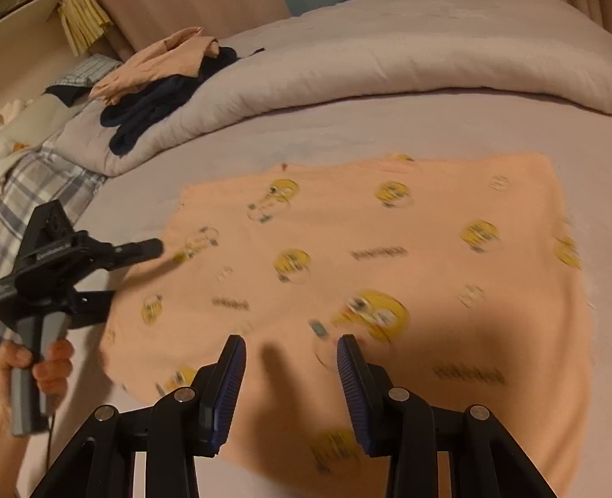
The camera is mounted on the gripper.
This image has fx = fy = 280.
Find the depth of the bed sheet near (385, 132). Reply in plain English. I'd say 242 mm.
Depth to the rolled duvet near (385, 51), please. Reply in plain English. Maybe 255 mm.
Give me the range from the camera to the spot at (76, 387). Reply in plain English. Its depth is about 191 mm.
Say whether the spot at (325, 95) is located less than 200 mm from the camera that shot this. No
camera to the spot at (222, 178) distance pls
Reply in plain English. It's about 300 mm away.
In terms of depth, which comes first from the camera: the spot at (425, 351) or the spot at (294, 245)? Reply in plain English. It looks like the spot at (425, 351) is nearer.
